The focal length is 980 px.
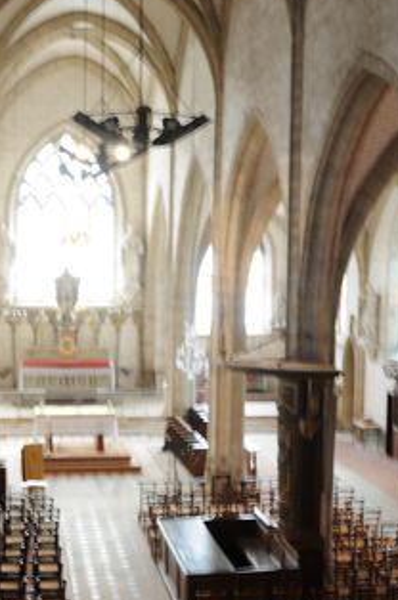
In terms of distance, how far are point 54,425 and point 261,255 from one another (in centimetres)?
1635

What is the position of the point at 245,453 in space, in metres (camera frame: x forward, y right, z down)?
(26.35, 1.24, 4.10)

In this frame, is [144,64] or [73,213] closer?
[144,64]

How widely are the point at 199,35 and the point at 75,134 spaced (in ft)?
54.8

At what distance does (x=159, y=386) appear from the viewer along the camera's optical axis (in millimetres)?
39673

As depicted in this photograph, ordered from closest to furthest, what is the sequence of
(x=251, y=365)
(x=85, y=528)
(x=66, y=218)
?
(x=251, y=365)
(x=85, y=528)
(x=66, y=218)

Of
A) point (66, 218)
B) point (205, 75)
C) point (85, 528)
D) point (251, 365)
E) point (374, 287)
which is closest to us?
point (251, 365)

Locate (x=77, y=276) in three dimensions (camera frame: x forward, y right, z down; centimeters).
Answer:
(4105, -511, -101)

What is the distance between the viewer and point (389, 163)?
63.6ft

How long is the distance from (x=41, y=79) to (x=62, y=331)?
402 inches

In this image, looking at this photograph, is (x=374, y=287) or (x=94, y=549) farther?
(x=374, y=287)

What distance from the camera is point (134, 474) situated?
1052 inches

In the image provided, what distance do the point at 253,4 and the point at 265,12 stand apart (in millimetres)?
973

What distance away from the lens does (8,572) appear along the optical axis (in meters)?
16.5

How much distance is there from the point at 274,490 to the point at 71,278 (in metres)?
17.2

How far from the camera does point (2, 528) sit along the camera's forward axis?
1910 centimetres

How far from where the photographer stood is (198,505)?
913 inches

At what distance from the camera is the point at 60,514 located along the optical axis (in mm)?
22045

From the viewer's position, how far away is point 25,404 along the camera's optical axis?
36.6 m

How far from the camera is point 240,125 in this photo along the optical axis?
22430 millimetres

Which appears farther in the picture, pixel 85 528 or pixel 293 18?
pixel 85 528

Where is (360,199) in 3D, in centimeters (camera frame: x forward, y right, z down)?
(1920, 314, -196)

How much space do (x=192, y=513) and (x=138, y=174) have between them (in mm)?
22073
